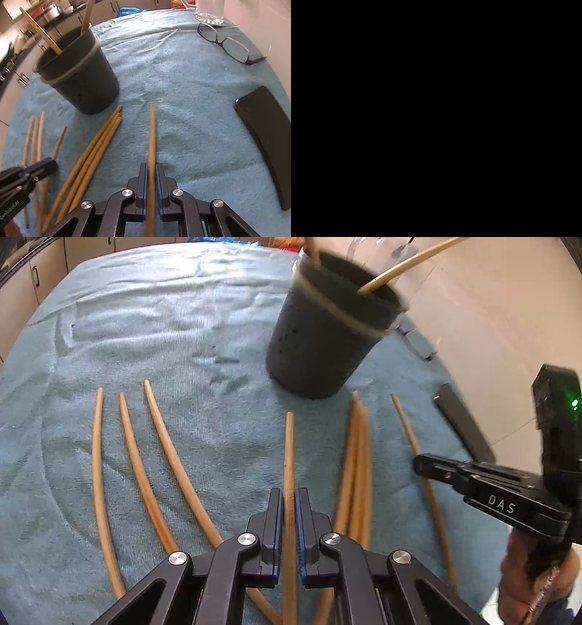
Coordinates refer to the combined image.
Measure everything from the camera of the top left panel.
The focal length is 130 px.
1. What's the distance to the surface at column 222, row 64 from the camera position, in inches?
approximately 7 in
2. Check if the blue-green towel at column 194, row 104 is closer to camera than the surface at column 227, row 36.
yep
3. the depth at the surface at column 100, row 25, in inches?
approximately 14 in
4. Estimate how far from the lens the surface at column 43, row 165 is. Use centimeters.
approximately 12 cm
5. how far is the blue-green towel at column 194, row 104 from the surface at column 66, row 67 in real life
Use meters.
approximately 0.14 m
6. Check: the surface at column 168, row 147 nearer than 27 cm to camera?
yep
